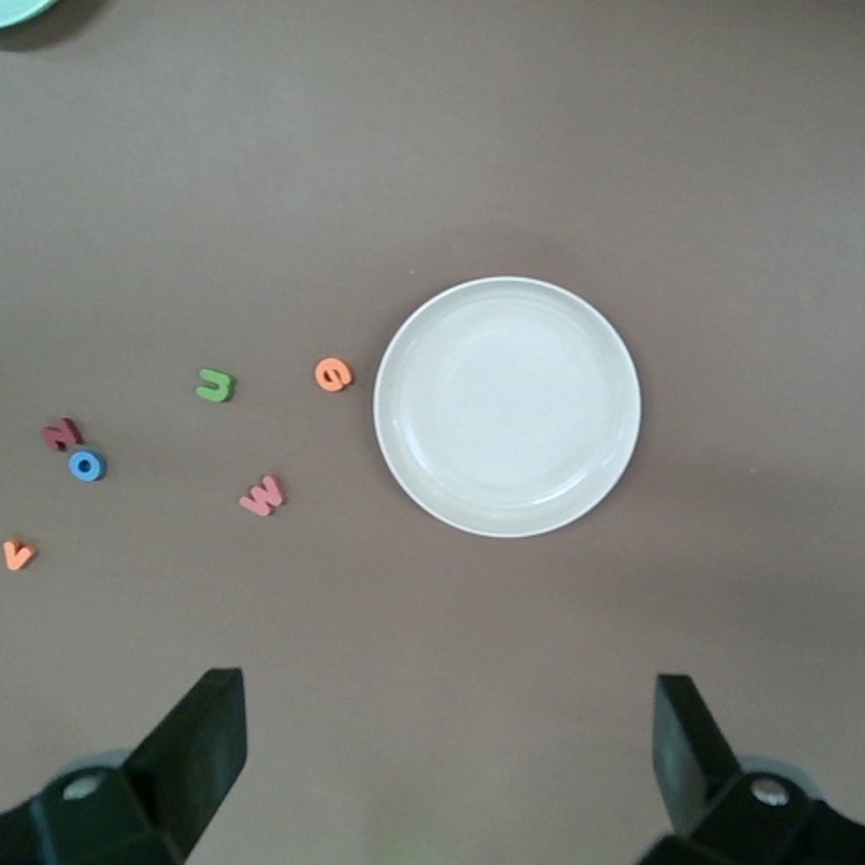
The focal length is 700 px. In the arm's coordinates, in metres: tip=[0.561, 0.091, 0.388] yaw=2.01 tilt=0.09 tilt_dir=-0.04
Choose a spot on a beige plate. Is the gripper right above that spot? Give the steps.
Beige plate: at (507, 406)
Going straight down, the gripper lands at: (504, 413)
Error right in the picture ≈ 0.002 m
Error up in the picture ≈ 0.006 m
Picture right, in the arm's axes = (cos(yaw), sin(yaw)) = (cos(2.01), sin(2.01)) = (-0.425, 0.905)
Picture up, in the arm's axes = (-sin(yaw), cos(yaw)) = (-0.905, -0.425)
Move = error right · picture right + error up · picture up = 0.002 · (-0.425, 0.905) + 0.006 · (-0.905, -0.425) = (-0.006, -0.001) m
Goal = tip + move = (0.561, 0.091) + (-0.006, -0.001) = (0.555, 0.090) m
Length of the move = √((-0.006)² + (-0.001)²) = 0.006 m
Lined up (within 0.02 m)? 0.006 < 0.02, so yes
